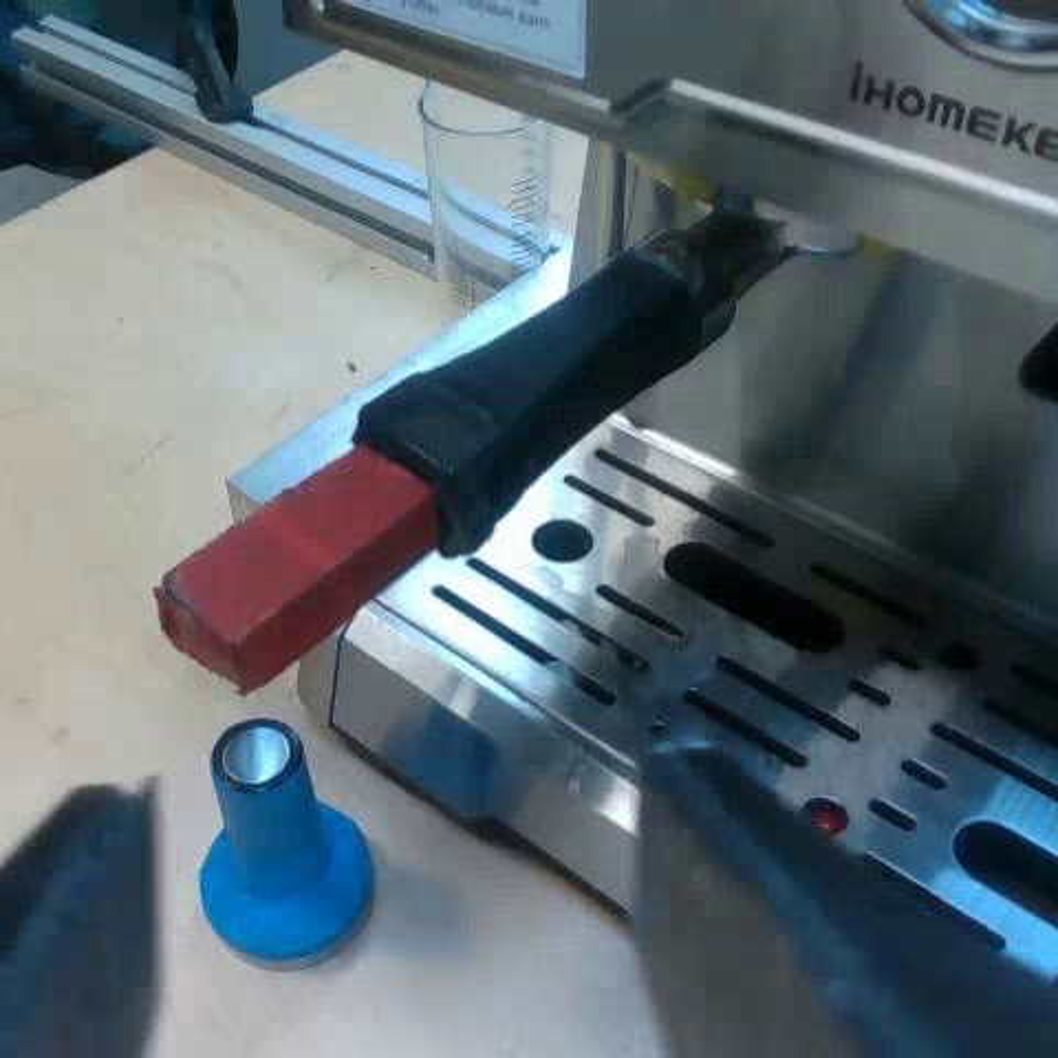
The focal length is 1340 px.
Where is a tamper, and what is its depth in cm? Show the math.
Position in the image: (283, 849)
Endpoints: (212, 840), (366, 840)
Apparent size = 366 - 212 = 154 px
Physical size ~ 4.6 cm
Depth = focal length * physical size / apparent size = 1340 * 4.6 / 154 = 40.0 cm
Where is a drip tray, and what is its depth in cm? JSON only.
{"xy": [750, 642], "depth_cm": 38.1}
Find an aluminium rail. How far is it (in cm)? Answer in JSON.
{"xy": [243, 146], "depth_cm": 67.8}
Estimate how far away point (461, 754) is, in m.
0.384
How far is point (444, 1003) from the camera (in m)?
0.374
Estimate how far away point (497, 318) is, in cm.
50.8
